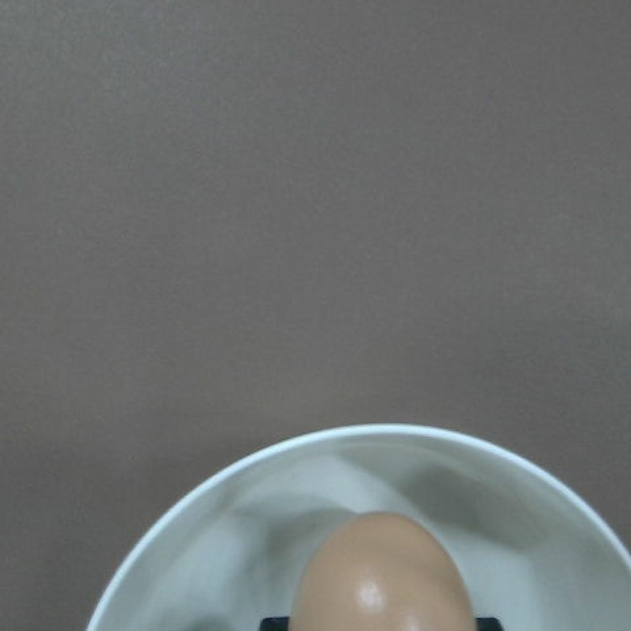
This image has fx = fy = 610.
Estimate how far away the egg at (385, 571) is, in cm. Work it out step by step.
Physical span ~ 3.4 cm
Endpoints: (305, 571), (458, 571)
Span in the image = 458 - 305 = 153 px
Distance = focal length * physical span / span in the image = 610 * 3.4 / 153 = 13.6 cm
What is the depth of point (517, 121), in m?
0.172
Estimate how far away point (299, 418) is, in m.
0.164
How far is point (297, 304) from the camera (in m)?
0.166
